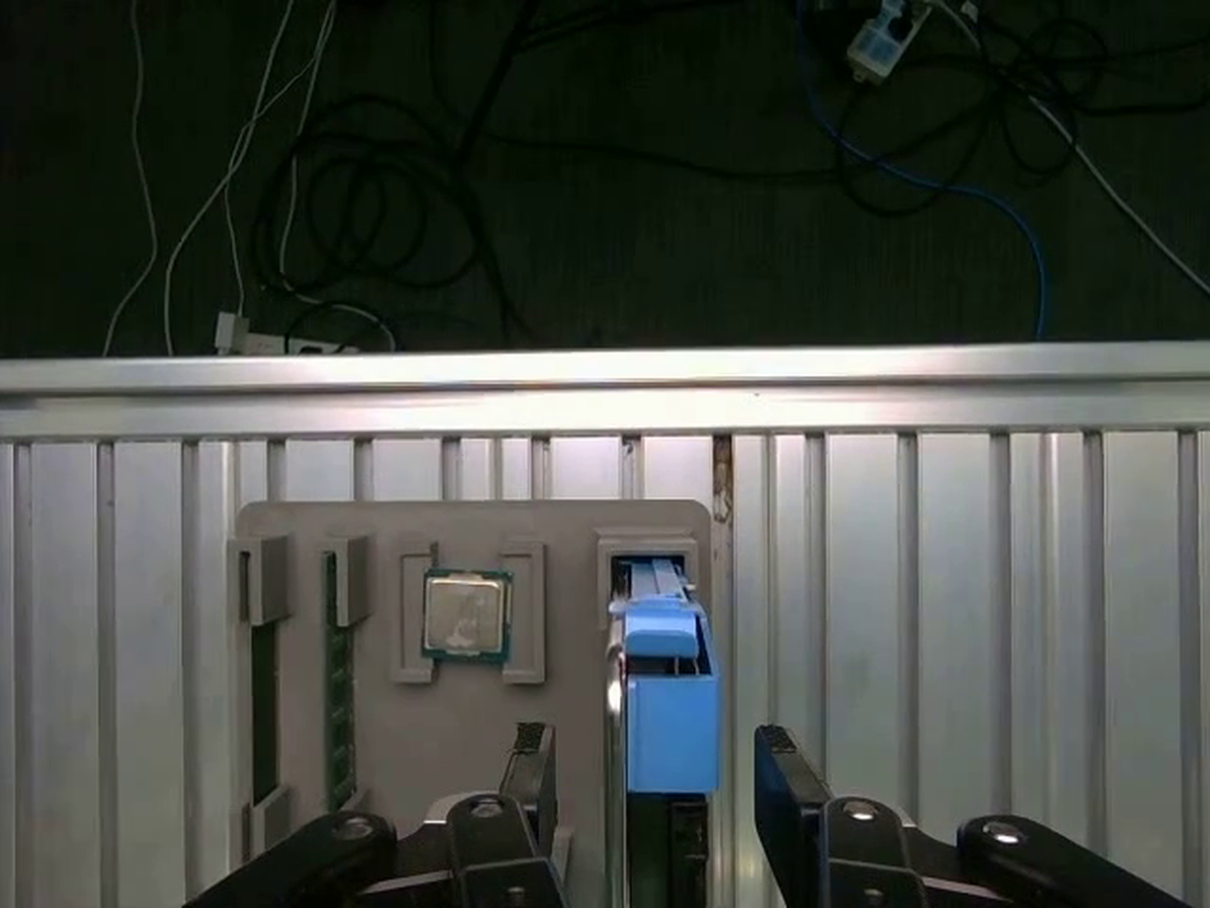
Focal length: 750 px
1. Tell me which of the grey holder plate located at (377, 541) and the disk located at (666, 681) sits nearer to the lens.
Closer: the disk
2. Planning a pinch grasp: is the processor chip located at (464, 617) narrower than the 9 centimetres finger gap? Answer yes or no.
yes
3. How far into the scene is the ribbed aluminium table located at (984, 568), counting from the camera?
I'd say 32.4 centimetres.
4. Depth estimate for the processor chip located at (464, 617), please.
I'd estimate 31.0 centimetres.
